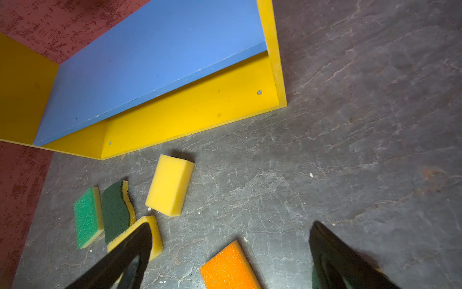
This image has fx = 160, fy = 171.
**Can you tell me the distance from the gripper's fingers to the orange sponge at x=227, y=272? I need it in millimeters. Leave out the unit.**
190

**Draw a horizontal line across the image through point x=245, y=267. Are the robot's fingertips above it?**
yes

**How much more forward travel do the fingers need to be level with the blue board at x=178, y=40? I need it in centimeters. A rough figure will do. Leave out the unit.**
20

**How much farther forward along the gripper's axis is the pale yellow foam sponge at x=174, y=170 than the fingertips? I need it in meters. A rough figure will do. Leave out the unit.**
0.20

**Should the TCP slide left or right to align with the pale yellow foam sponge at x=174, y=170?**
left

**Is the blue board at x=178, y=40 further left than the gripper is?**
yes

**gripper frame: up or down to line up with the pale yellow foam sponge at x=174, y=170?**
down

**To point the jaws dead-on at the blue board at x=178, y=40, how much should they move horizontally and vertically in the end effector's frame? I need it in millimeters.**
72 left and 105 up

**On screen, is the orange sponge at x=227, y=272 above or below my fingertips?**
below

